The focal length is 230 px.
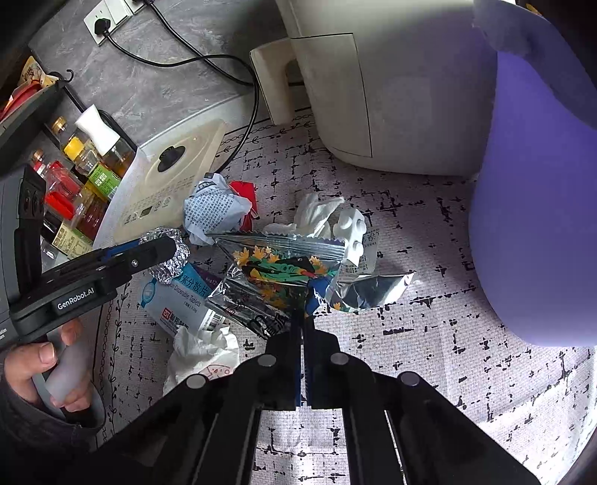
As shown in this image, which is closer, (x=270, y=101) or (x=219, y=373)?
(x=219, y=373)

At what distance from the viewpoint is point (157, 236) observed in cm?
17.0

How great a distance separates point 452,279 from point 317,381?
127mm

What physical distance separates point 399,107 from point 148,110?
1.385 feet

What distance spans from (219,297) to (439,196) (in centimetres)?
19.8

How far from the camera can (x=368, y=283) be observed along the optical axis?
5.60 inches

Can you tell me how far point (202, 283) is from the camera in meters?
0.172

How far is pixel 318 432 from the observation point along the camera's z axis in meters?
0.118

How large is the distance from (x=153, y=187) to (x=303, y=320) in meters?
0.305

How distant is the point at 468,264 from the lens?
139mm

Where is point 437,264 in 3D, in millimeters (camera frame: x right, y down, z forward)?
(103, 7, 148)

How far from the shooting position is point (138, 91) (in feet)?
0.828

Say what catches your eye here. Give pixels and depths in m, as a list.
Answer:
- snack bag [276, 276]: 0.123 m

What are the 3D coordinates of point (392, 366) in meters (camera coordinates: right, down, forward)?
(0.061, 0.071, 0.127)

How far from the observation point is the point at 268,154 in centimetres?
26.7

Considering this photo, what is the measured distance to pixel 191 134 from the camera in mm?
329

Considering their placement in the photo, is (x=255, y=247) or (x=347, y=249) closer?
(x=255, y=247)
